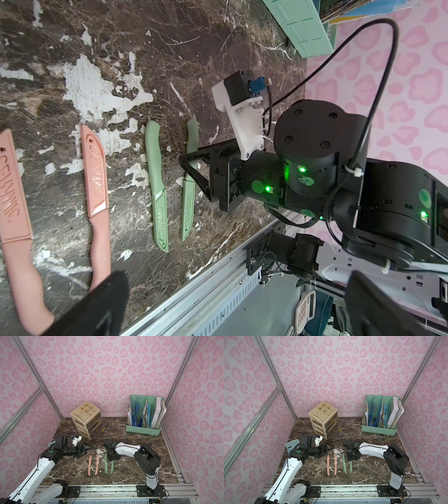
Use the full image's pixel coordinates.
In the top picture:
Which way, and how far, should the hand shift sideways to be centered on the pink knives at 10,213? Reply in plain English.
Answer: The left/right gap between the gripper fingers and the pink knives at 10,213 measures 182 mm to the left.
